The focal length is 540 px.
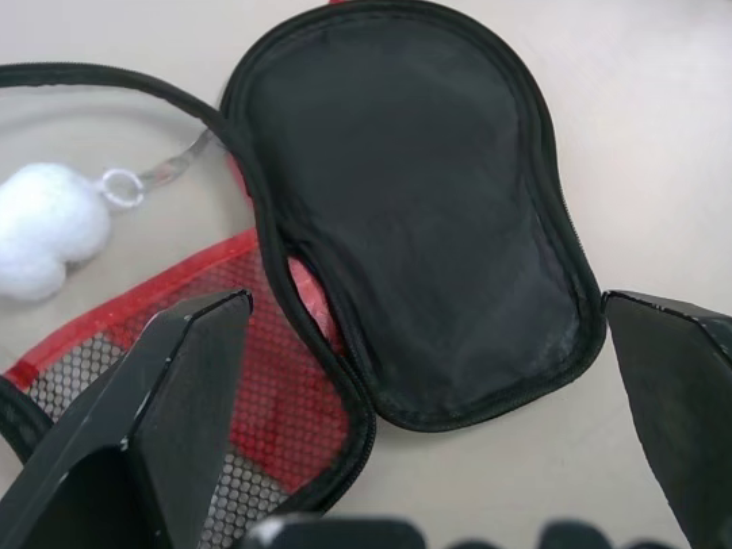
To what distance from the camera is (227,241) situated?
24.6cm

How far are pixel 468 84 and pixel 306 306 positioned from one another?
0.15 metres

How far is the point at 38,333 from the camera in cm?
22.6

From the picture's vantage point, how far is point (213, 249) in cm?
24.4

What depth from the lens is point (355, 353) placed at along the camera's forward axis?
22.6 centimetres

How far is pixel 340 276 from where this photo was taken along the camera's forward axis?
240mm

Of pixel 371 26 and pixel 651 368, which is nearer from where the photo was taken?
pixel 651 368

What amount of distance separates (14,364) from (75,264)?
1.87 inches

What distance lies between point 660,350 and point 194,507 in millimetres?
73

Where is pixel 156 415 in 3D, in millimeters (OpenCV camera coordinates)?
(-24, 16, 62)

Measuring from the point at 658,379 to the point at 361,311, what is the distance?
0.519ft

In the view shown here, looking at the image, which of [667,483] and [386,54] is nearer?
[667,483]

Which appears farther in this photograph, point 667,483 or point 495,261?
point 495,261

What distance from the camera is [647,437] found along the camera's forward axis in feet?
0.28

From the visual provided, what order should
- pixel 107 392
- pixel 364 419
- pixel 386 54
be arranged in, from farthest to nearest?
pixel 386 54
pixel 364 419
pixel 107 392

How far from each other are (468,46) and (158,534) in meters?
0.29

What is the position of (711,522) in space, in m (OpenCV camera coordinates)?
(0.046, 0.033, 0.069)

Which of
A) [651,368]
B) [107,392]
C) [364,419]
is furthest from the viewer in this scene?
[364,419]

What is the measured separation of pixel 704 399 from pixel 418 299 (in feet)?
0.55

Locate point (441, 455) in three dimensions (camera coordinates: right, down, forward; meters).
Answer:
(0.030, 0.070, 0.208)

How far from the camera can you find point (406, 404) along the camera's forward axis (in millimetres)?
218

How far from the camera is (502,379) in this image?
22.5 cm

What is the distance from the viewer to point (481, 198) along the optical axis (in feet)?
0.85
